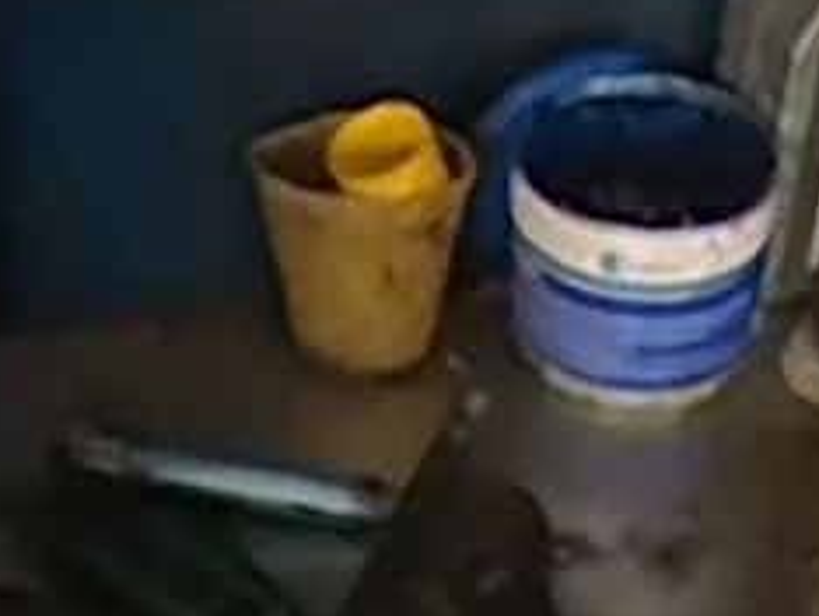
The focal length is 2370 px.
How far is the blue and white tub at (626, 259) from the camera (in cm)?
93.8
